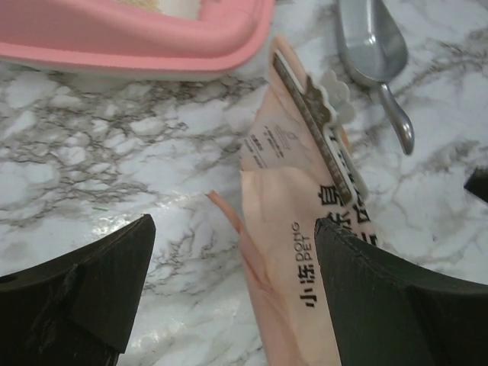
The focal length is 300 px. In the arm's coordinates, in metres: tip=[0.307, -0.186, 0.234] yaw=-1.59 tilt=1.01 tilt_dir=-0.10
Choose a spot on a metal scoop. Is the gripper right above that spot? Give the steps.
Metal scoop: at (374, 52)
Where the gripper would land: (217, 226)
Error right in the image ≈ 0.212 m
Error up in the image ≈ 0.238 m
Image right, in the arm's axes = (cos(yaw), sin(yaw)) = (cos(-1.59), sin(-1.59)) = (-0.019, -1.000)
Image up, in the arm's axes = (-sin(yaw), cos(yaw)) = (1.000, -0.019)
Move = error right × image right + error up × image up = 0.212 × (-0.019, -1.000) + 0.238 × (1.000, -0.019) = (0.234, -0.217) m
Goal = tip + move = (0.307, -0.186) + (0.234, -0.217) = (0.541, -0.403) m
Distance to move = √(0.234² + (-0.217)²) = 0.319 m
Lined up (within 0.02 m)? 0.319 ≥ 0.02, so no
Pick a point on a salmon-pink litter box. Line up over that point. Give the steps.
Salmon-pink litter box: at (112, 37)
Where the gripper would land: (217, 226)
Error right in the image ≈ -0.101 m
Error up in the image ≈ 0.167 m
Image right, in the arm's axes = (cos(yaw), sin(yaw)) = (cos(-1.59), sin(-1.59)) = (-0.019, -1.000)
Image up, in the arm's axes = (-sin(yaw), cos(yaw)) = (1.000, -0.019)
Move = error right × image right + error up × image up = -0.101 × (-0.019, -1.000) + 0.167 × (1.000, -0.019) = (0.169, 0.098) m
Goal = tip + move = (0.307, -0.186) + (0.169, 0.098) = (0.476, -0.088) m
Distance to move = √(0.169² + 0.098²) = 0.195 m
Lined up to begin with (within 0.02 m)? 0.195 ≥ 0.02, so no
